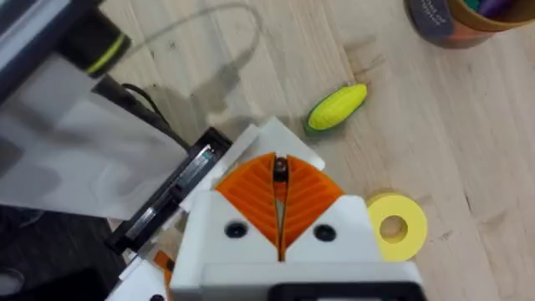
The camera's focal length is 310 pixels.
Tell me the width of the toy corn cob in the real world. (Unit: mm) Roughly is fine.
About 34 mm.
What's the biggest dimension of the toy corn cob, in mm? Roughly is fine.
I'd guess 88 mm.
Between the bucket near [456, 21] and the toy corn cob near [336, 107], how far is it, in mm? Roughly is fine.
Roughly 148 mm in a straight line.
